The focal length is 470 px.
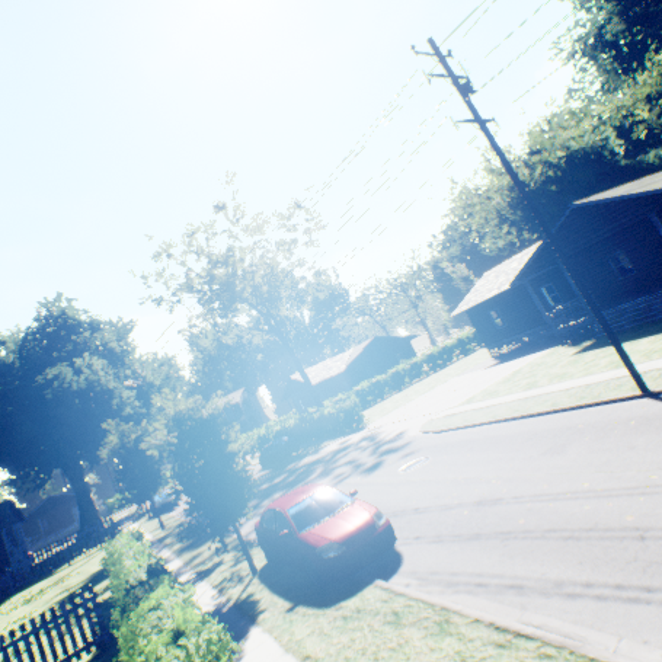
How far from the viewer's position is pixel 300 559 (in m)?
10.6

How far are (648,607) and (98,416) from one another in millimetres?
53140

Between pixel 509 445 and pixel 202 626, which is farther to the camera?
pixel 509 445

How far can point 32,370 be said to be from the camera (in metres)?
48.2

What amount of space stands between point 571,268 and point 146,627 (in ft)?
42.6

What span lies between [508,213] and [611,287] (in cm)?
3579

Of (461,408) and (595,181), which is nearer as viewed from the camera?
(461,408)

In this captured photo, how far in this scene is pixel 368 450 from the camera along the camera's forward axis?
23766 millimetres

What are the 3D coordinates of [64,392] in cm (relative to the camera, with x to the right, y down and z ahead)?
(-2848, 645, 4765)

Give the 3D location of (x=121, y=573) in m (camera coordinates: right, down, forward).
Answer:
(-5.52, 6.31, 12.12)

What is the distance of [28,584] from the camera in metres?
32.6

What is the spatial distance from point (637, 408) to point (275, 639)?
33.3ft

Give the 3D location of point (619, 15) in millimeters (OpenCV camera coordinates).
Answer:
(23729, -26349, 39416)

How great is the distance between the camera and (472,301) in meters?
38.5

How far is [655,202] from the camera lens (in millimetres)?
22290

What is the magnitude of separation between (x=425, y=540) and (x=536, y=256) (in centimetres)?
2178

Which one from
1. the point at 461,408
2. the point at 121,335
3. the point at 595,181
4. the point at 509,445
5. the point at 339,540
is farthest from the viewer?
the point at 121,335

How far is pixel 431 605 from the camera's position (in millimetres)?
7619

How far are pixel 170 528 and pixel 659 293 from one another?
2867 centimetres

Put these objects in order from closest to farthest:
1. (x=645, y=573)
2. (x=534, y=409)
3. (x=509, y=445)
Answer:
1. (x=645, y=573)
2. (x=509, y=445)
3. (x=534, y=409)

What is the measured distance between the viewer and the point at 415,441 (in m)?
20.8

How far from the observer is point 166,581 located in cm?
817

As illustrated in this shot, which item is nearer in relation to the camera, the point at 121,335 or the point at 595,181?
the point at 595,181
